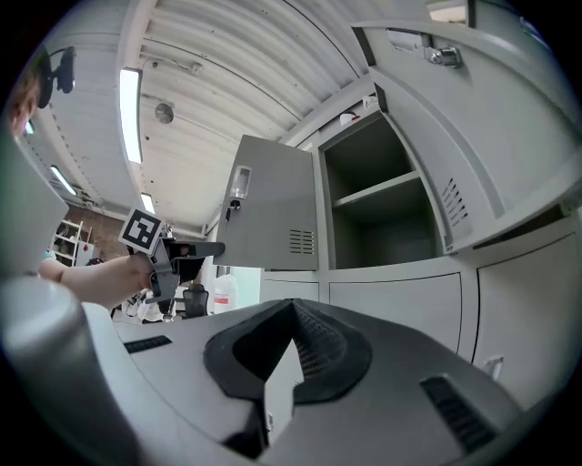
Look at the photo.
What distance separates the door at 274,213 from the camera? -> 338 millimeters.
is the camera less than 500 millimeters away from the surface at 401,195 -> Yes.
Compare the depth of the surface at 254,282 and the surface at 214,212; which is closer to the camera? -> The surface at 254,282.
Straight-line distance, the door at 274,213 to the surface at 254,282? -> 1880 millimeters.
